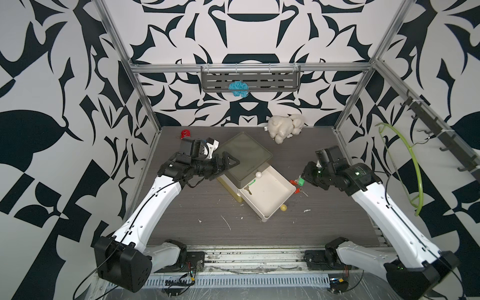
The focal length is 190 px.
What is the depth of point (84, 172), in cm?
68.3
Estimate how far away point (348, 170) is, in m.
0.493
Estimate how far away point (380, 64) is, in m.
0.893
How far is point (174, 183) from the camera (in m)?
0.500
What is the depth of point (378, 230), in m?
0.858
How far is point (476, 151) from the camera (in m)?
0.543
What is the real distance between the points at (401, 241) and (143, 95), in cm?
120.0
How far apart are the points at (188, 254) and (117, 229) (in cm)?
43.2
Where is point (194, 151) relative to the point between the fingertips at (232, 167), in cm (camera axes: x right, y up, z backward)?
-11.5, 6.6, 14.1
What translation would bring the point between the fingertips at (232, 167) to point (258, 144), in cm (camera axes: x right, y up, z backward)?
11.4, 8.9, -13.4
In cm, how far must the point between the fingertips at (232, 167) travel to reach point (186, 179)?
22.4
